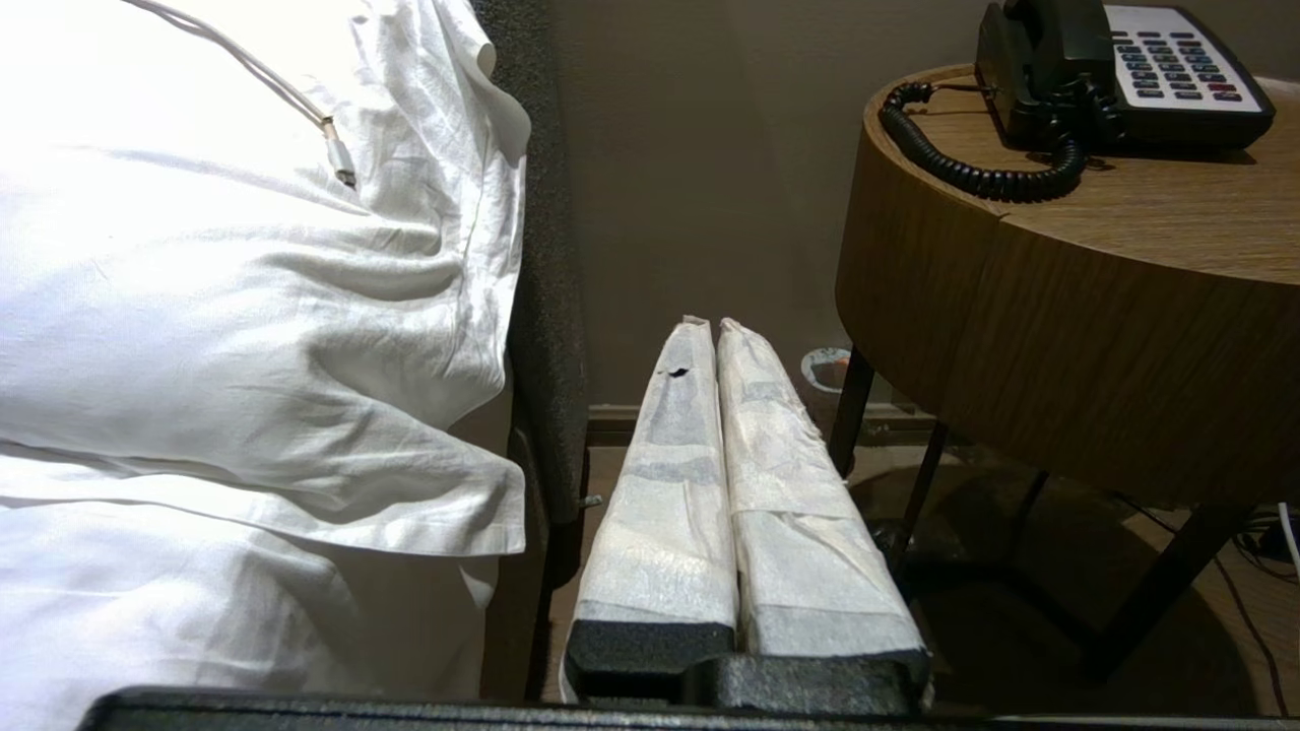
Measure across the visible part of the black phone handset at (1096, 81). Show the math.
Physical size ≈ 25.4 cm
Endpoints: (891, 136), (1224, 47)
Apparent size = sqrt((1224 - 891)^2 + (136 - 47)^2) = 345 px
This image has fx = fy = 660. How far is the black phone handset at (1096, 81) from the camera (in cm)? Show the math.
Depth = focal length * physical size / apparent size = 660 * 25.4 / 345 = 48.6 cm
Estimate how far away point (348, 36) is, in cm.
40.5
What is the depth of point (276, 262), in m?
0.292
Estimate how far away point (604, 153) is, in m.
0.778
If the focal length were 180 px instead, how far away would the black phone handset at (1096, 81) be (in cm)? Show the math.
Depth = focal length * physical size / apparent size = 180 * 25.4 / 345 = 13.3 cm
